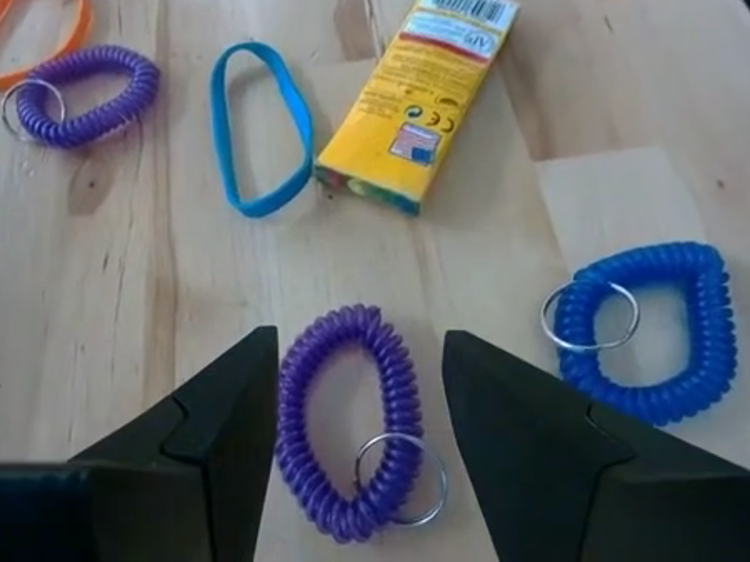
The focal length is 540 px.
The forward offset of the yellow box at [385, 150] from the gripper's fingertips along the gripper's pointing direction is 7.8cm.
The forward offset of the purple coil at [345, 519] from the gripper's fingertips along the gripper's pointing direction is 0.9cm.
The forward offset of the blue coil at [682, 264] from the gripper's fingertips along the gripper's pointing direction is 4.6cm.
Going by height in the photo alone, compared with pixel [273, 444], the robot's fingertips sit higher.
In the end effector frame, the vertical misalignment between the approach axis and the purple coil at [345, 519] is 5.1cm down.
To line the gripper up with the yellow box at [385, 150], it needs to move 1.4cm right.
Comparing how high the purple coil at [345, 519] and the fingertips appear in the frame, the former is lower.
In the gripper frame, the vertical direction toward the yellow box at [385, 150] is up.
